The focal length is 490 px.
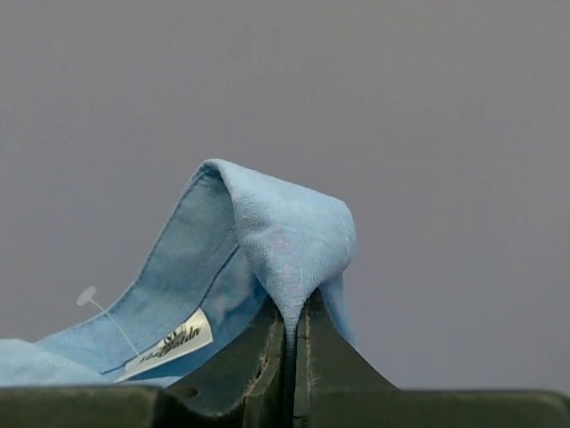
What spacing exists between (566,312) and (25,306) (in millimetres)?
560

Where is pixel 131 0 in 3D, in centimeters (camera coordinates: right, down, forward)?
(-14.5, -20.2, 47.8)

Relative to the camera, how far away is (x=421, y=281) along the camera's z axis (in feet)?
1.596

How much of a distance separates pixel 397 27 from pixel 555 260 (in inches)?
10.99

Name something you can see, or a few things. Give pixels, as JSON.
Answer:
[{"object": "little plastic tag pin", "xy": [89, 297]}, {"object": "neck label", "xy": [169, 347]}, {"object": "collar", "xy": [274, 227]}]

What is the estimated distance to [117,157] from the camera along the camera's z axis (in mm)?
490

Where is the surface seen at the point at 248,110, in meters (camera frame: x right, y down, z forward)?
(-0.034, -0.099, 0.478)

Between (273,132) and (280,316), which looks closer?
(280,316)

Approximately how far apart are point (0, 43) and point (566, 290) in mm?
611

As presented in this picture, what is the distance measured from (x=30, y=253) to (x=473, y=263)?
45.1cm

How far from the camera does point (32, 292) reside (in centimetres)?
51.3

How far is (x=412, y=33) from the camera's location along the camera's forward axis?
1.528ft

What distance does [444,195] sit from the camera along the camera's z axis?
0.475 m

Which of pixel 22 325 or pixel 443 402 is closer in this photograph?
pixel 443 402

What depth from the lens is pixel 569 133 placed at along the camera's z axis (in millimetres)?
464

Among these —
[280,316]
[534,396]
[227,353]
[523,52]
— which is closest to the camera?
[534,396]

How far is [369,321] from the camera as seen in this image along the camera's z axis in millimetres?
493

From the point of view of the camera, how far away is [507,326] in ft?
1.586
